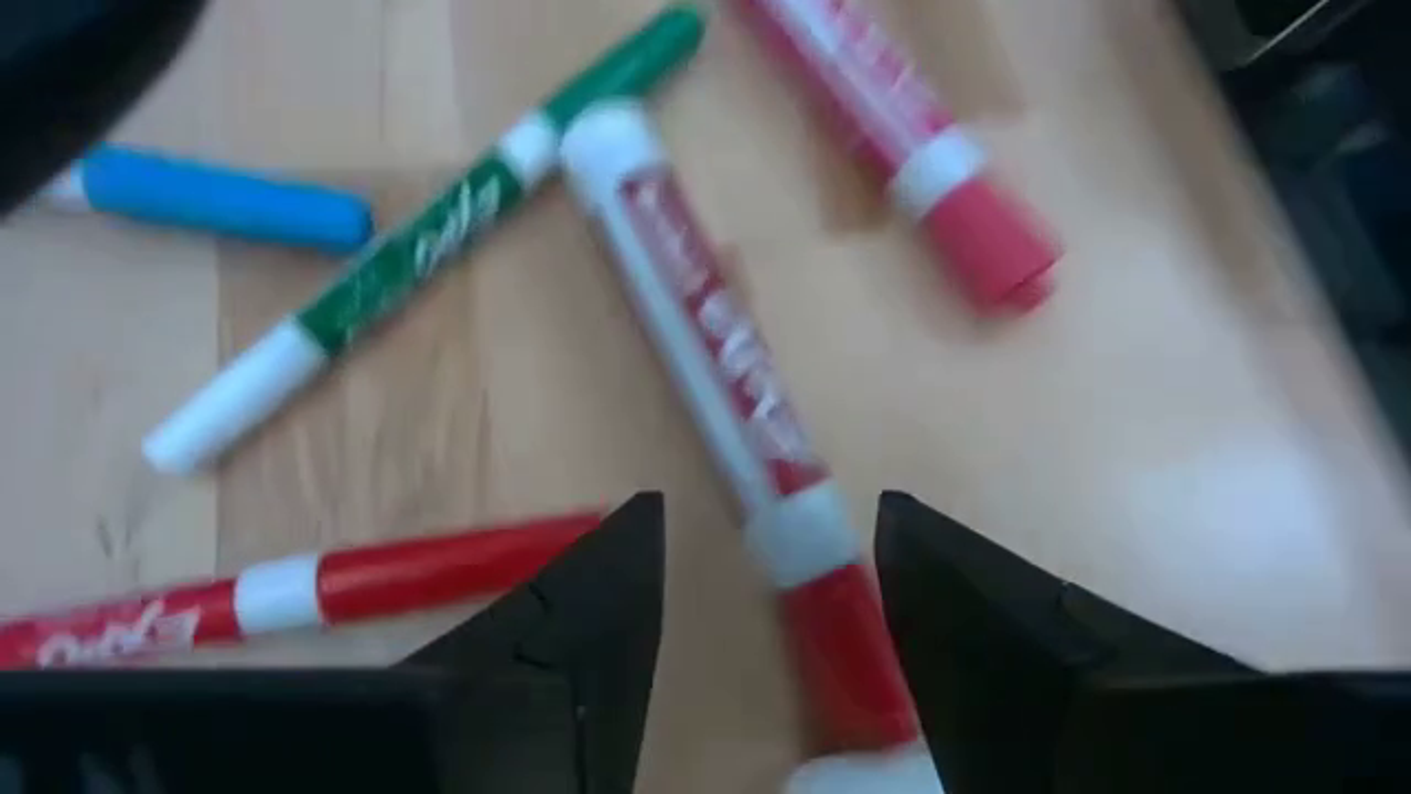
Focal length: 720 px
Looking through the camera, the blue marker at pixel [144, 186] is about 12.5 centimetres away.
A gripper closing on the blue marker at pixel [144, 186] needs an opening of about 1.2 centimetres.
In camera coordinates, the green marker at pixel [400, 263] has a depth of 13.0 centimetres.
